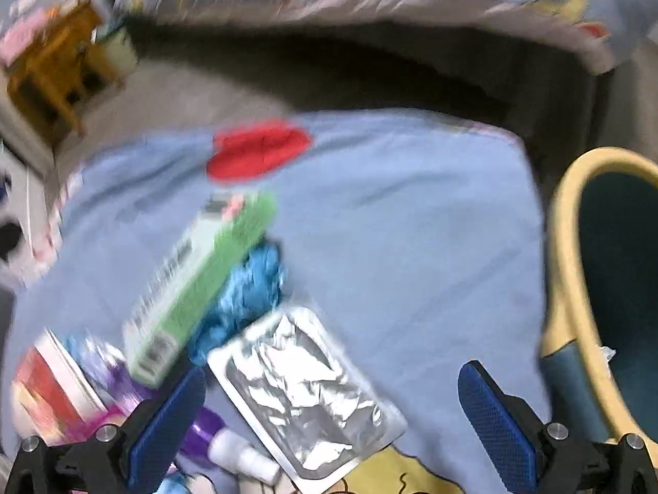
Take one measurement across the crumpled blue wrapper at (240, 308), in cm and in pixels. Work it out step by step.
True span ≈ 2.5 cm
Edges: (220, 290), (255, 321)
Span in the image = √((255 - 220)² + (321 - 290)²) = 47 px
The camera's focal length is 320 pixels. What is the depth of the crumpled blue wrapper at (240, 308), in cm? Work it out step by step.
Distance from the camera = focal length × true span / span in the image = 320 × 2.5 / 47 = 17.0 cm
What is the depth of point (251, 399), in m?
0.152
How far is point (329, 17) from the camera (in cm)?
38.3
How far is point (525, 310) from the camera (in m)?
0.161
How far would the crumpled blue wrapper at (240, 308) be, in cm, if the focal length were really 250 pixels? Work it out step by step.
Distance from the camera = focal length × true span / span in the image = 250 × 2.5 / 47 = 13.3 cm
